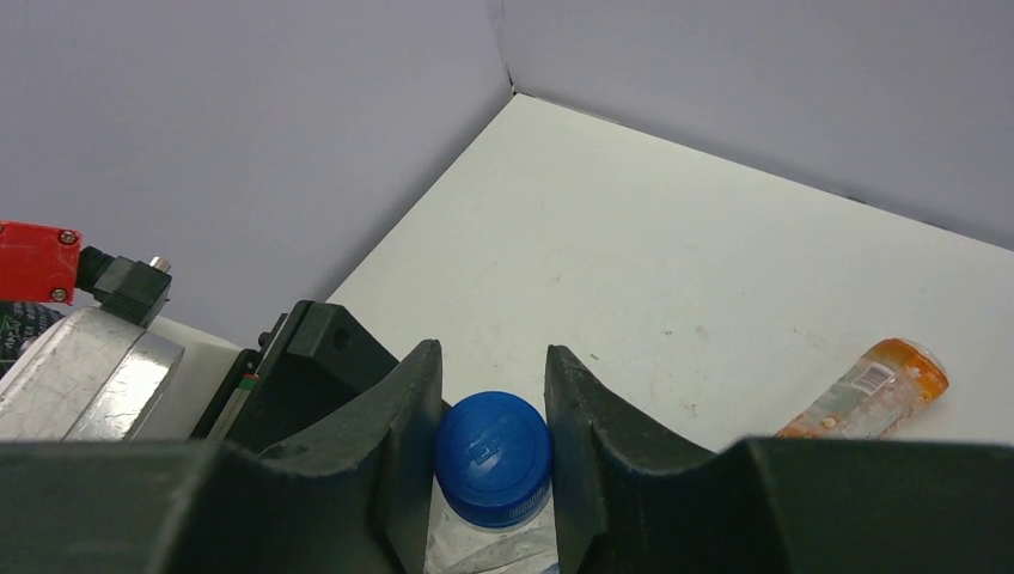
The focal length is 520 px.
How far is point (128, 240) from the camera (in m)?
0.56
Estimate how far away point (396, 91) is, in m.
0.74
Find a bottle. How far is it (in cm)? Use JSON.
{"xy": [892, 383], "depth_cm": 48.0}
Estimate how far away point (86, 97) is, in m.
0.48
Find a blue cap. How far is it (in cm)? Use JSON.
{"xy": [494, 451], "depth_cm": 11.8}
